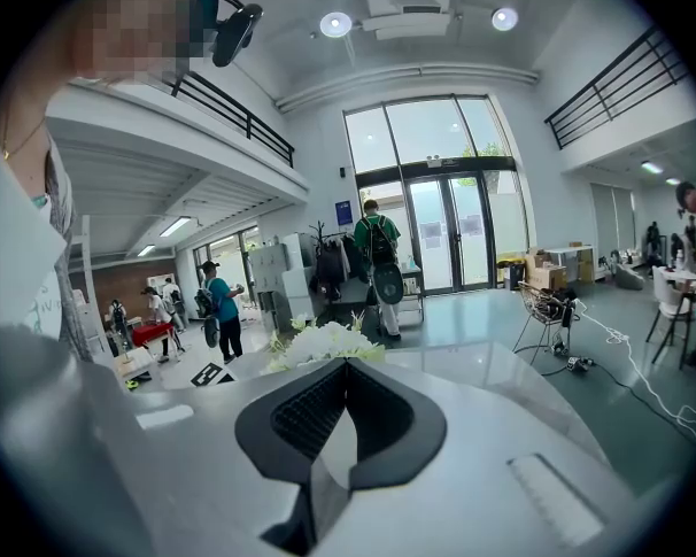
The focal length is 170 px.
Point 256,140 has a depth from the camera of 2.22 m.
Point 362,113 has a depth from the camera of 2.95 m.
Point 455,139 has a depth from the camera of 2.59 m.
